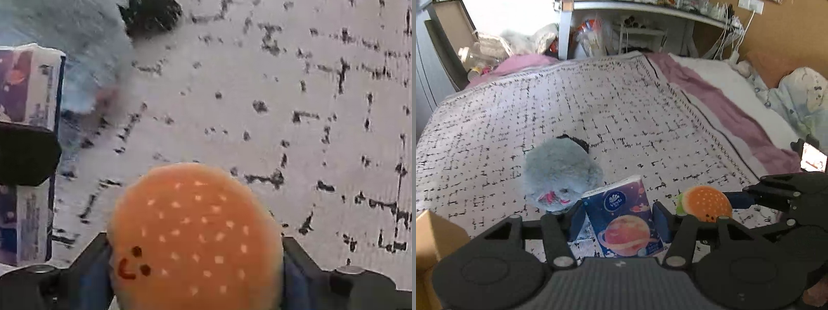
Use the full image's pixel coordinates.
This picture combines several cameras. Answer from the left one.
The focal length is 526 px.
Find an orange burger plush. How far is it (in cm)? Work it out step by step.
Position in the image: (196, 260)
Opposite edges: (113, 269), (283, 251)
Size in pixels = √((283 - 113)² + (269 - 251)²) = 171 px
Physical size ≈ 4.1 cm
Distance from the camera = focal length × physical size / size in pixels = 526 × 4.1 / 171 = 12.6 cm
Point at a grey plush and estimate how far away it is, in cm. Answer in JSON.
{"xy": [47, 13], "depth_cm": 24.5}
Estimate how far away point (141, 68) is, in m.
0.304
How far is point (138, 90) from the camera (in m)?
0.292
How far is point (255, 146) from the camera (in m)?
0.260
